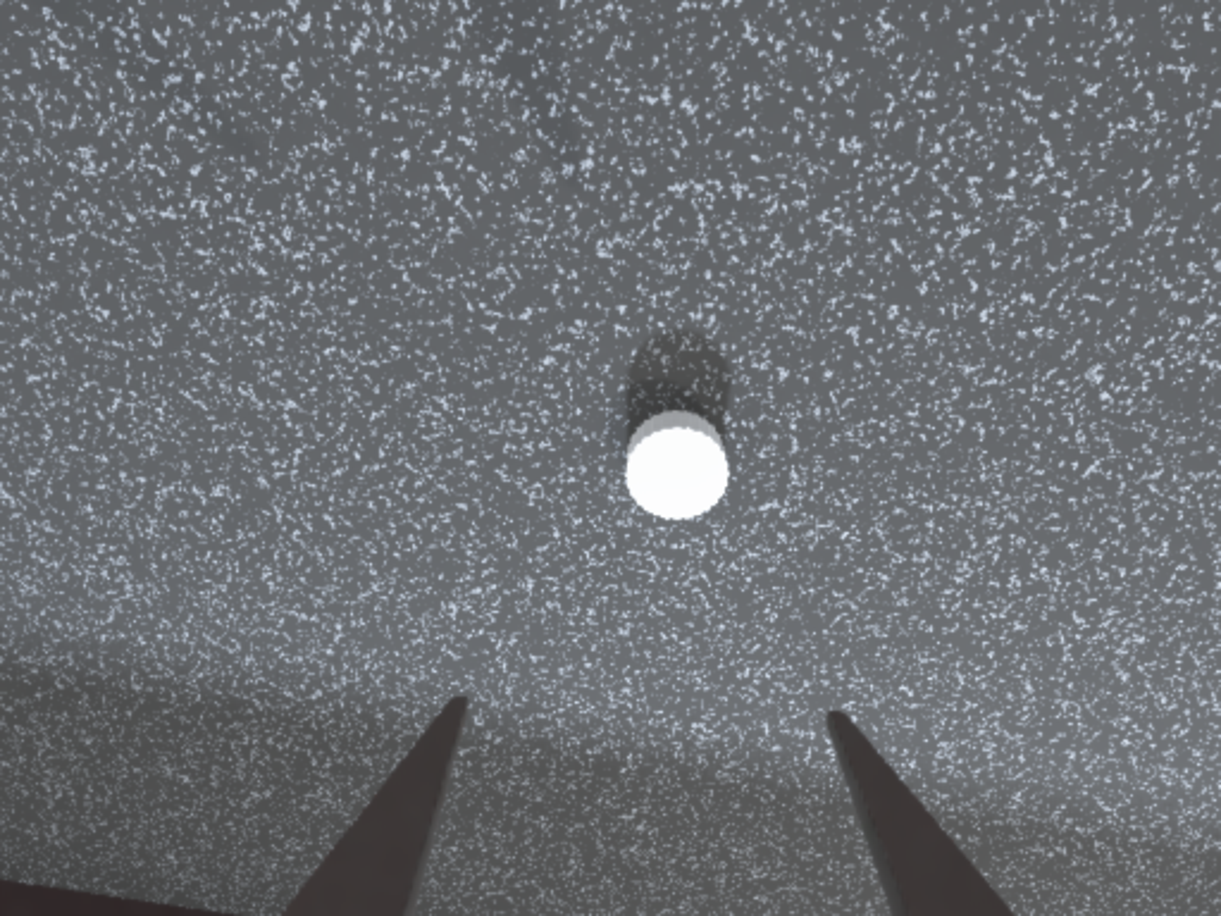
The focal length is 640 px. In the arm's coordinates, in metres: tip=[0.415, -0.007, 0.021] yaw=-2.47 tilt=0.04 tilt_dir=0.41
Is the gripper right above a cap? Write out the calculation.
Cap: at (676, 466)
Where the gripper would land: (649, 482)
Offset right in the picture ~ 0.010 m
Offset up in the picture ~ 0.008 m
Picture right, in the arm's axes = (cos(yaw), sin(yaw)) = (cos(-2.47), sin(-2.47)) = (-0.783, -0.622)
Picture up, in the arm's axes = (-sin(yaw), cos(yaw)) = (0.622, -0.783)
Move = offset right * picture right + offset up * picture up = 0.010 * (-0.783, -0.622) + 0.008 * (0.622, -0.783) = (-0.003, -0.012) m
New position = tip + move = (0.415, -0.007) + (-0.003, -0.012) = (0.412, -0.019) m
Length of the move = sqrt((-0.003)**2 + (-0.012)**2) = 0.012 m
Lined up (within 0.02 m)? 0.012 < 0.02, so yes
